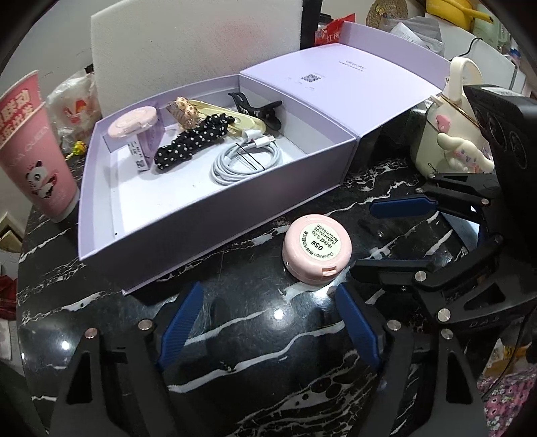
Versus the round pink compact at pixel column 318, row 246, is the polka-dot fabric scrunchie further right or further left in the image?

left

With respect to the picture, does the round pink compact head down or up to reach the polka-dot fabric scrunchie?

up

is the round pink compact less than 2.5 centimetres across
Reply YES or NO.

NO

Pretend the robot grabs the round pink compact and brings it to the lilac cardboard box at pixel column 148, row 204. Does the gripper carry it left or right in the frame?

left

